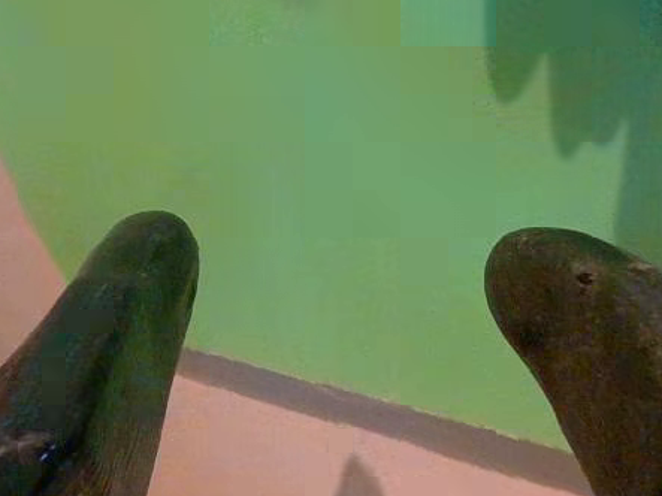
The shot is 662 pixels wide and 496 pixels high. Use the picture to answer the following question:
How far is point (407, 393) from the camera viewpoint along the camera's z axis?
26.8cm

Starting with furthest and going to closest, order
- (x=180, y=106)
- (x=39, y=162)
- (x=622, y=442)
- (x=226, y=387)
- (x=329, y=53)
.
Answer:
(x=226, y=387)
(x=39, y=162)
(x=180, y=106)
(x=329, y=53)
(x=622, y=442)

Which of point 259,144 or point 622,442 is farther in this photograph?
point 259,144

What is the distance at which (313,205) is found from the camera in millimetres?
214

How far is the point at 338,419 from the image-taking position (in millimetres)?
331

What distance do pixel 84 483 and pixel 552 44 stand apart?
0.444 feet

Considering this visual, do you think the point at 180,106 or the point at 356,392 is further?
the point at 356,392

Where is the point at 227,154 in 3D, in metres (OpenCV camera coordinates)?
(-0.037, -0.034, 0.215)

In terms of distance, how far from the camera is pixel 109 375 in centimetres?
6.4

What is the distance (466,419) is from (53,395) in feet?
0.738

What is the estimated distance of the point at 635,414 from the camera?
7.0cm

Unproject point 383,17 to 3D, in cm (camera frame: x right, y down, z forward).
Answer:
(1.4, -6.1, 15.7)

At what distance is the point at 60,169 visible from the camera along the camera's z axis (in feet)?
0.891

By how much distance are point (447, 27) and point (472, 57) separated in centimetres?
1.0

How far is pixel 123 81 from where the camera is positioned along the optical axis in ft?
0.700

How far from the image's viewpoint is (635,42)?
13.5cm

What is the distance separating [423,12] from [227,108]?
0.078 m

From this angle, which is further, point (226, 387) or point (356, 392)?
point (226, 387)

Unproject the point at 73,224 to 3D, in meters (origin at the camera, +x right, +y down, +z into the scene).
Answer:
(-0.130, -0.012, 0.299)

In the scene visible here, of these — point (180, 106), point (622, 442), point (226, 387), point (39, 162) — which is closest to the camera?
point (622, 442)

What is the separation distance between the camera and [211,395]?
385 millimetres

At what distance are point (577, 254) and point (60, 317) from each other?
0.066 m

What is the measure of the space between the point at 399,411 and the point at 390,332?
70 millimetres
